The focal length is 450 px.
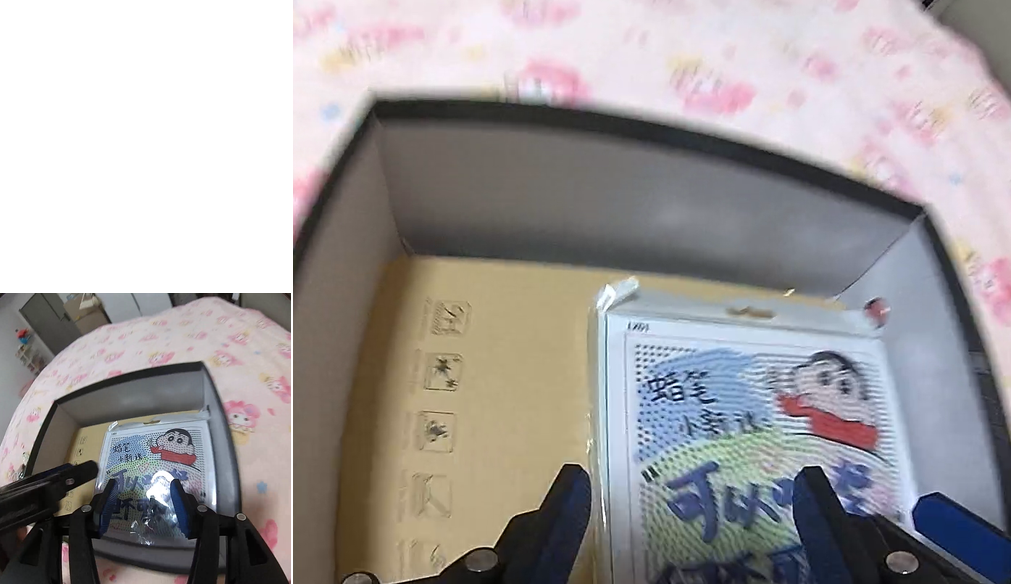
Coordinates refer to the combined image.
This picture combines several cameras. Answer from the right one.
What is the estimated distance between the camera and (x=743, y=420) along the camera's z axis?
200 mm

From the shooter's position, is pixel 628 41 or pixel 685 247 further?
pixel 628 41

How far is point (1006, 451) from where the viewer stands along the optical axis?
16.8 cm

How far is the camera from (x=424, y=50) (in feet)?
1.060

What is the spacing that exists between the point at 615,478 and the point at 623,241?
131mm

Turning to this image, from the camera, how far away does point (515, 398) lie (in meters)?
0.191

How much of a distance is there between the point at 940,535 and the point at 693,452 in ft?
0.366

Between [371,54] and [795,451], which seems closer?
[795,451]

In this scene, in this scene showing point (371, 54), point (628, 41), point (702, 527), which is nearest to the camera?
point (702, 527)

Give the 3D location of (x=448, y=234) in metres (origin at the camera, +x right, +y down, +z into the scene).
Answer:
(-0.113, -0.035, 0.229)

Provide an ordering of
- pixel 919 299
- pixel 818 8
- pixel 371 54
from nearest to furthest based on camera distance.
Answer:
pixel 919 299 → pixel 371 54 → pixel 818 8

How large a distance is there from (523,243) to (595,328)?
71mm

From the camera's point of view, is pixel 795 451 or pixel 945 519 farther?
pixel 795 451

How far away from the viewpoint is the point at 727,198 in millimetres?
232

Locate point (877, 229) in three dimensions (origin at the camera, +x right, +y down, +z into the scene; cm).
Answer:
(13.8, -4.4, 25.1)

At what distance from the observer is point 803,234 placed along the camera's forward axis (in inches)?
10.08

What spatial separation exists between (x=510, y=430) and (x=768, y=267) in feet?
0.603

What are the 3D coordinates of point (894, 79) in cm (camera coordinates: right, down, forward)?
(34.2, -32.9, 53.1)

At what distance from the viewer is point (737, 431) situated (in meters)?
0.196

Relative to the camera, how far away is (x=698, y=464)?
0.184 metres

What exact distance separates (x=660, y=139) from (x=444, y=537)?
19.9 cm

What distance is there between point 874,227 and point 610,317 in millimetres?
169

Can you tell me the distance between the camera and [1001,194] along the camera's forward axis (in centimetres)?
41.2
